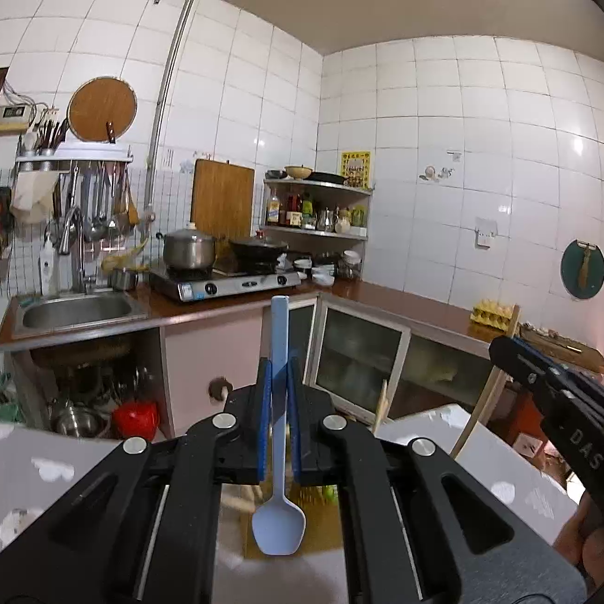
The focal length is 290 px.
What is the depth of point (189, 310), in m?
1.053
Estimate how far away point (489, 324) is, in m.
1.185
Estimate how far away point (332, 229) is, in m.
1.867
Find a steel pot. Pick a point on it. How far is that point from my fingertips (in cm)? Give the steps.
Where the fingertips would meet: at (277, 370), depth: about 13.1 cm
Steel pot: at (189, 248), depth: about 117.6 cm
Forward = object depth - fingertip depth = 117.6 - 13.1 = 104.5 cm
Right of the fingertips: about -37.8 cm
Down from the fingertips: about -23.8 cm
Total distance = sqrt(forward^2 + right^2 + down^2) = sqrt(104.5^2 + (-37.8)^2 + (-23.8)^2) = 113.6 cm
